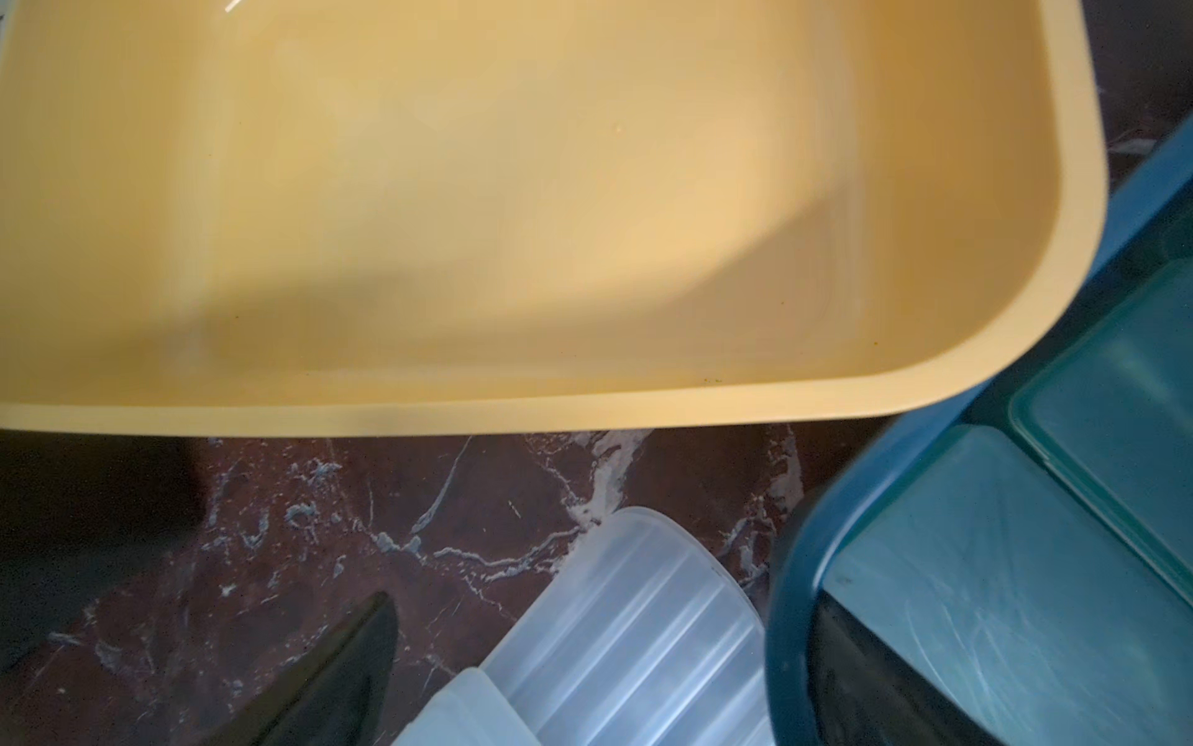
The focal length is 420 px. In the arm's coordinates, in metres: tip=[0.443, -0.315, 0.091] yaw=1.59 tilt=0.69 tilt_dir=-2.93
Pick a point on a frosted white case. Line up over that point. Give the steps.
Frosted white case: pixel (632, 620)
Spot straight below the gripper: (619, 556)
Gap right in the picture ≈ 0.004 m
Gap up in the picture ≈ -0.020 m
Picture right, in the arm's axes = (cos(yaw), sin(yaw)) = (cos(1.59), sin(1.59)) = (-0.019, 1.000)
Picture up, in the arm's axes = (-sin(yaw), cos(yaw)) = (-1.000, -0.019)
Move = gap right * picture right + gap up * picture up = 0.004 * (-0.019, 1.000) + (-0.020) * (-1.000, -0.019) = (0.020, 0.004) m
Goal = tip + move = (0.443, -0.315) + (0.020, 0.004) = (0.463, -0.311) m
Distance to move = sqrt(0.020^2 + 0.004^2) = 0.02040 m
Lined up already (within 0.02 m)? 0.02040 >= 0.02, so no
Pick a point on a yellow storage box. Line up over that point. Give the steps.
Yellow storage box: pixel (515, 195)
Spot straight below the gripper: (619, 556)
Gap right in the picture ≈ -0.045 m
Gap up in the picture ≈ 0.142 m
Picture right, in the arm's axes = (cos(yaw), sin(yaw)) = (cos(1.59), sin(1.59)) = (-0.019, 1.000)
Picture up, in the arm's axes = (-sin(yaw), cos(yaw)) = (-1.000, -0.019)
Move = gap right * picture right + gap up * picture up = -0.045 * (-0.019, 1.000) + 0.142 * (-1.000, -0.019) = (-0.141, -0.048) m
Goal = tip + move = (0.443, -0.315) + (-0.141, -0.048) = (0.302, -0.363) m
Distance to move = sqrt((-0.141)^2 + (-0.048)^2) = 0.149 m
Lined up already (within 0.02 m)? 0.149 >= 0.02, so no
